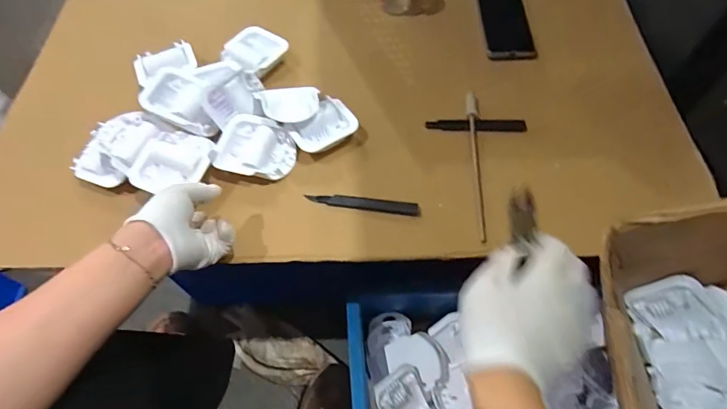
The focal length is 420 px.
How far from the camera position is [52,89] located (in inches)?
51.59

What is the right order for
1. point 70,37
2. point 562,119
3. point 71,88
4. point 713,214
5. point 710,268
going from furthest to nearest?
point 71,88 → point 70,37 → point 562,119 → point 710,268 → point 713,214

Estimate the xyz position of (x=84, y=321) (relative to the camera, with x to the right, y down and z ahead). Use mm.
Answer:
(-240, 101, 360)

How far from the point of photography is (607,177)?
0.544 m

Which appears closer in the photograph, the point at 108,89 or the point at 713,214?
the point at 713,214

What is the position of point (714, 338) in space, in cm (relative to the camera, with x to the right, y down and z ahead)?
(42.9, 16.3, 51.0)

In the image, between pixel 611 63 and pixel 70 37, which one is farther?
pixel 70 37

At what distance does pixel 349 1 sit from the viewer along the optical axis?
0.746 m

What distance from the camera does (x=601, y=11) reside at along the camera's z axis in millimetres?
673

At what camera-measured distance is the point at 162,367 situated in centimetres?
54.5

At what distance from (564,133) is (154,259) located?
1.756ft

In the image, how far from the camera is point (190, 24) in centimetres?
119.6

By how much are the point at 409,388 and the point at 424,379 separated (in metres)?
0.039

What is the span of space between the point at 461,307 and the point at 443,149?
0.947 ft

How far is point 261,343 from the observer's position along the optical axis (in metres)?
0.820

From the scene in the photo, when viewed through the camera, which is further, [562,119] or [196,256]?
[562,119]

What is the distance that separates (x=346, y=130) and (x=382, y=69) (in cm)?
16.7

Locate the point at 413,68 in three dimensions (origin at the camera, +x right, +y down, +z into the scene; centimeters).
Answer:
(7.9, -21.3, 65.6)

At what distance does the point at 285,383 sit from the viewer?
2.645 ft

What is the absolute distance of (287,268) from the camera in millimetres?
854

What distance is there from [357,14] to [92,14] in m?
0.868

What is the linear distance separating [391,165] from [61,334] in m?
0.400

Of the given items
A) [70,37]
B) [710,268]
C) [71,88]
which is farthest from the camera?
[71,88]
